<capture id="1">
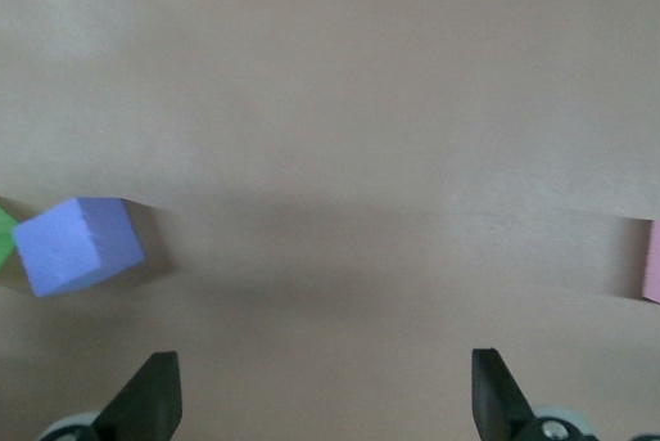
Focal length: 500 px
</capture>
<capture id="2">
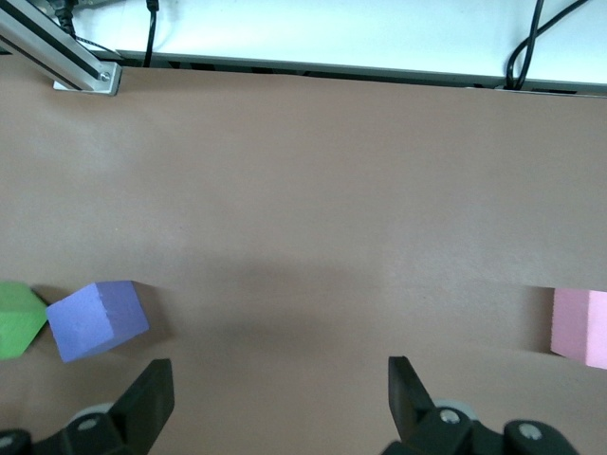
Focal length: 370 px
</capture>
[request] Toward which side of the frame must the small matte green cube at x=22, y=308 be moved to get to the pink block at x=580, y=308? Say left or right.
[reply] right
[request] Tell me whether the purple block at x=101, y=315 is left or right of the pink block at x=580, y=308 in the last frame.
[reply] left
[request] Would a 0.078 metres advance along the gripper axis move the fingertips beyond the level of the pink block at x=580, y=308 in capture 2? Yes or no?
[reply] no
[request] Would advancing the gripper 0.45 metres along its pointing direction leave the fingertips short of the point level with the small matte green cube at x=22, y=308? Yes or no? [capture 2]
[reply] no
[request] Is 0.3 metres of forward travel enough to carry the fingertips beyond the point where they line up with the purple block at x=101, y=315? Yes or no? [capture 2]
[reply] yes
